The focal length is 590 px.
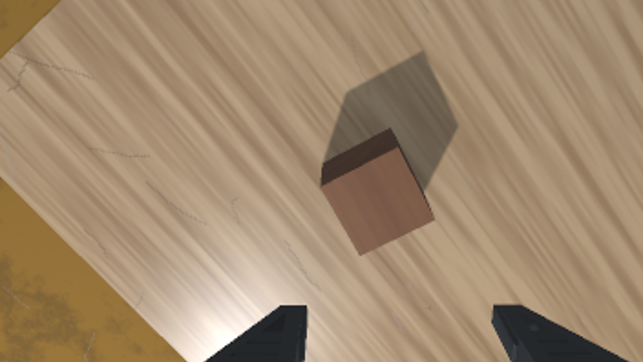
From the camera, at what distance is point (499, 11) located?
196mm

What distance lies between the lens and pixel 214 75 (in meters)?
0.205

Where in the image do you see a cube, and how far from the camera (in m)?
(375, 192), 0.187 m

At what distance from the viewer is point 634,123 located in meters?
0.205

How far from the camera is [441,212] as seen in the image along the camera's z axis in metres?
0.217

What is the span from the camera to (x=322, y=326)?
233 millimetres

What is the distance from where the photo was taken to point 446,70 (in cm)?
20.2

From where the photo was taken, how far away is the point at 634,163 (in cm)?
21.0
